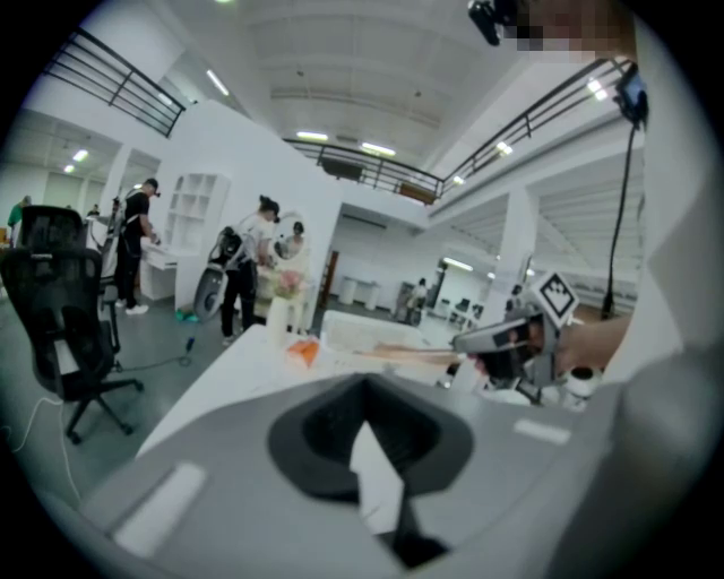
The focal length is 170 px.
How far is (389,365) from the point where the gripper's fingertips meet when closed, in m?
0.30

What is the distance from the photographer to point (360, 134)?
175.11 inches

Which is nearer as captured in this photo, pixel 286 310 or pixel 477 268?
pixel 286 310

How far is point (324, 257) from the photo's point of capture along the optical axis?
7.005 ft

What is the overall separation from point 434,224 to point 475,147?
7.867 ft

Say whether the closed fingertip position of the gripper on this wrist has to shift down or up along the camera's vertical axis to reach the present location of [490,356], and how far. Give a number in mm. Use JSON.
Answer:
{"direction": "down", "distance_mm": 44}

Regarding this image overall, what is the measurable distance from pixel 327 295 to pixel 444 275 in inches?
144.35

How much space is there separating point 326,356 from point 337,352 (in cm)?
2.6

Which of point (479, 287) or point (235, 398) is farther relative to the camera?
point (479, 287)

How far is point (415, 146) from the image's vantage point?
437.1 centimetres

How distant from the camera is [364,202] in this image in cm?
325.0

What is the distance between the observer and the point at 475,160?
7.348 feet

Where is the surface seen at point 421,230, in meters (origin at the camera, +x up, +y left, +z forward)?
(1.511, -1.431, 3.994)

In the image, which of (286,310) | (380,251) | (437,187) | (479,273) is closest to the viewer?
(286,310)

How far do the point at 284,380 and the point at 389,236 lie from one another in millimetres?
4431

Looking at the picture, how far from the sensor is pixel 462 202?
7.401 feet

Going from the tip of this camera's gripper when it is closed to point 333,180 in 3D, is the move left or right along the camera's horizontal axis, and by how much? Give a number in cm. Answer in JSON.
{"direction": "left", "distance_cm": 40.6}

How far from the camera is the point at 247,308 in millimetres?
1477

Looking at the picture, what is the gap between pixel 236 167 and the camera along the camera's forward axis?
1.77 meters

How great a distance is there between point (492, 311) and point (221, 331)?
2973 mm

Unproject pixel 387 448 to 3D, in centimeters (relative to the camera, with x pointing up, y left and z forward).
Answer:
(-9.1, -1.3, 7.6)

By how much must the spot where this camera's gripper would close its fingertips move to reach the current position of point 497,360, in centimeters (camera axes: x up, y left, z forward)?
(-4.9, -18.7, 9.2)

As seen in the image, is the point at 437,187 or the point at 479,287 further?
the point at 479,287

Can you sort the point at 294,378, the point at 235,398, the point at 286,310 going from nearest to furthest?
the point at 235,398 → the point at 294,378 → the point at 286,310

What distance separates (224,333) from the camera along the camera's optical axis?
1.57m

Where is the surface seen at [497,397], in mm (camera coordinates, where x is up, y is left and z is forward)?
(-1129, -1403, 1344)

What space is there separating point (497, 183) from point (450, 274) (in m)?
3.91
